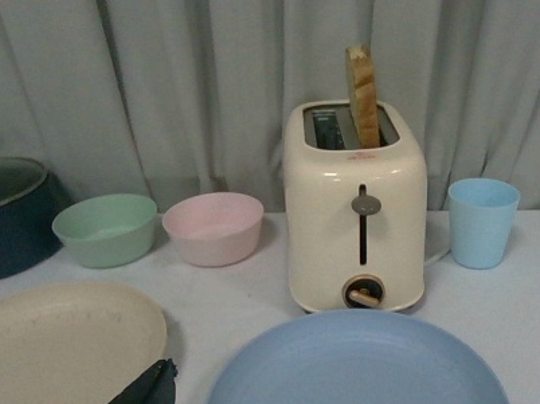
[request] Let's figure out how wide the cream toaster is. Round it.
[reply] approx. 12cm
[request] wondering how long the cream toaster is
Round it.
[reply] approx. 18cm
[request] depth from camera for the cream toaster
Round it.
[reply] approx. 44cm
